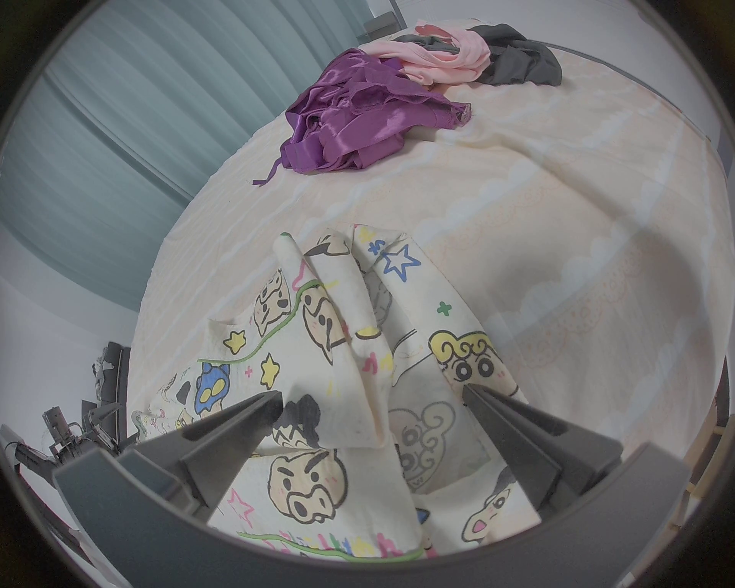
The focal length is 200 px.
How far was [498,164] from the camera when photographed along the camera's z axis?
0.381ft

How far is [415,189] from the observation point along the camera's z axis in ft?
0.459

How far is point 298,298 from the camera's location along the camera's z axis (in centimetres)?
10.9

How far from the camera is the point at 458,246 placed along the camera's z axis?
111 millimetres

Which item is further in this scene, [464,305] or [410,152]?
[410,152]

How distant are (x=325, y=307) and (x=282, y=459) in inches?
3.42

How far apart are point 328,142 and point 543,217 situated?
185 mm

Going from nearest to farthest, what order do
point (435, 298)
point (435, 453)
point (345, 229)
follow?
1. point (435, 453)
2. point (435, 298)
3. point (345, 229)

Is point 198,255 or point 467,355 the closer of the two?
point 467,355

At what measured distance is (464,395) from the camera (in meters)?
0.080

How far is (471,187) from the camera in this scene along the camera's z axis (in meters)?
0.120

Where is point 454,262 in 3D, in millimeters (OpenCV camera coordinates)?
(51, -18, 109)

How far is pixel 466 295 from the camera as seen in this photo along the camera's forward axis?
0.326 ft

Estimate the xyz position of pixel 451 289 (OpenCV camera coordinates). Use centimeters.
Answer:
(4.7, -0.3, 10.4)

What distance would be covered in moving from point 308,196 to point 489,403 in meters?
0.231

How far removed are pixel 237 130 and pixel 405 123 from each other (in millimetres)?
1405

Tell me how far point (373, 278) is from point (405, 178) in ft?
0.306

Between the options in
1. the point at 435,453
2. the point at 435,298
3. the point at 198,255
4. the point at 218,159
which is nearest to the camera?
the point at 435,453

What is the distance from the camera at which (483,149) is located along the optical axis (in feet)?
0.410

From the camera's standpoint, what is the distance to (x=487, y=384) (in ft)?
0.260

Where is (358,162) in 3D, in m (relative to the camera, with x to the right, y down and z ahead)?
(-0.008, -0.130, 0.174)

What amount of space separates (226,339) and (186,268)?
1.152 ft
